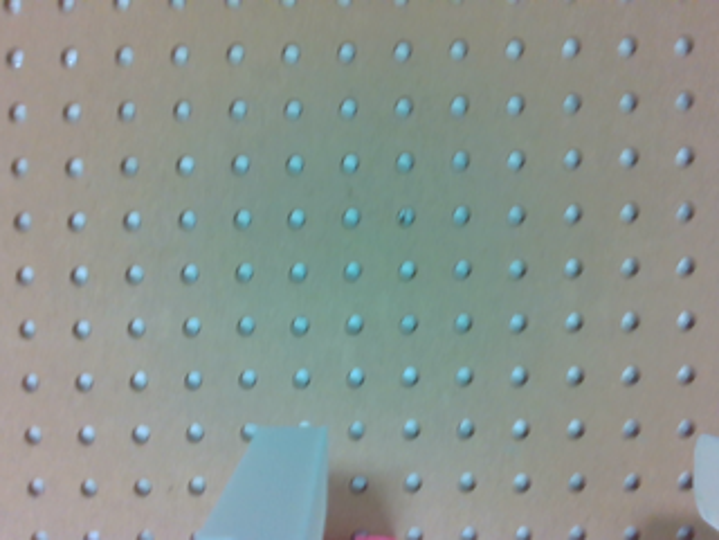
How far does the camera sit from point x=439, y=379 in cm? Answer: 32.0 centimeters
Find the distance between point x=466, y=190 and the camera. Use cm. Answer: 31.5 centimeters
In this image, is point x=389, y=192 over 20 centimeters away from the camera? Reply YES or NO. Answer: YES
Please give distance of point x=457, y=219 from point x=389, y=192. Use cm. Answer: 3.4 centimeters
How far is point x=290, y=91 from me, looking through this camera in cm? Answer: 31.4 centimeters
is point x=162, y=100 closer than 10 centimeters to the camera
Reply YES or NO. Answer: NO
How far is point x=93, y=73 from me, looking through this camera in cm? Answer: 31.5 centimeters
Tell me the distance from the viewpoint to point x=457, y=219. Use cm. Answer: 31.8 centimeters
